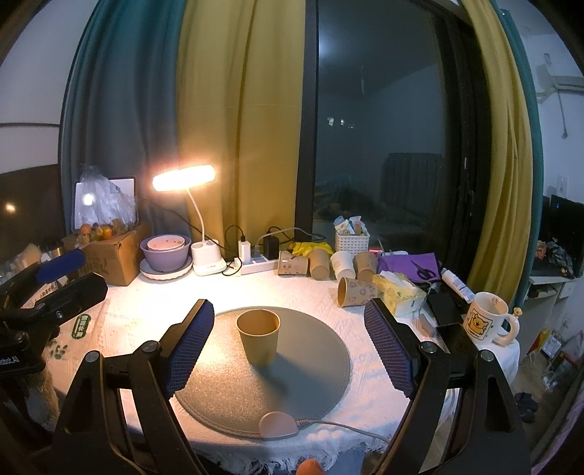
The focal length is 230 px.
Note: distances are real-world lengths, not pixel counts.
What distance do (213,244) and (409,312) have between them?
585mm

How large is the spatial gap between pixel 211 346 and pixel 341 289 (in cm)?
32.7

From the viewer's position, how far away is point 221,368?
318mm

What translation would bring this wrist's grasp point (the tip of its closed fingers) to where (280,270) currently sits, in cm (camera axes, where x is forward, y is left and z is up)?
(50.8, 2.6, -5.2)

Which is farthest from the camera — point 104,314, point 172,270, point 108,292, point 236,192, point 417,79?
point 417,79

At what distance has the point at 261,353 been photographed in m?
0.319

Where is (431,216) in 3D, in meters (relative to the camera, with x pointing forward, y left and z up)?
(1.046, -0.781, 0.128)

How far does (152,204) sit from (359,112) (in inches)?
33.25

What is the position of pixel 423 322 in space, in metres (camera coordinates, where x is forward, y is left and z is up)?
(0.395, -0.289, -0.177)

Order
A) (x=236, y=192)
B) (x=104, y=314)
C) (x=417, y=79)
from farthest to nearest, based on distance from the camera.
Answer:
(x=417, y=79) → (x=236, y=192) → (x=104, y=314)

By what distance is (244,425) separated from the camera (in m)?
0.220

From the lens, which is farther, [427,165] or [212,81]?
[427,165]

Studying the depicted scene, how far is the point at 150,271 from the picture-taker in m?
0.578

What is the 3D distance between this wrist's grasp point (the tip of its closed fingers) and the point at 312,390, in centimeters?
25.0

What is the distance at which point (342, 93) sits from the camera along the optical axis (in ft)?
2.334

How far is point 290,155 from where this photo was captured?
627 mm

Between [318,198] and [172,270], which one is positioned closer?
[172,270]

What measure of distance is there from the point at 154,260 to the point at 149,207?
0.722ft

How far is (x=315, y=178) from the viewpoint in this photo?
78.8 cm

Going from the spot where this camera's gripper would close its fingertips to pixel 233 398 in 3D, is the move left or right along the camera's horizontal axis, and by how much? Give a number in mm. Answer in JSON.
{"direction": "left", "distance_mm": 83}

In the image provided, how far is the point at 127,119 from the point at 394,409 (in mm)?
977

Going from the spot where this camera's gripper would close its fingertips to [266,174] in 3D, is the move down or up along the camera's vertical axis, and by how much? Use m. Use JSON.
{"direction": "up", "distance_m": 0.228}

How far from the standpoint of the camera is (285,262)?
0.634 metres

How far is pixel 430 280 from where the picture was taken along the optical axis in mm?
531

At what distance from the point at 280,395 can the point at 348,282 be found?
288 millimetres

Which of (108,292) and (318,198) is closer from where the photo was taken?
(108,292)

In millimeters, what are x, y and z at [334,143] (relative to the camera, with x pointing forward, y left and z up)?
(767, -167, 356)
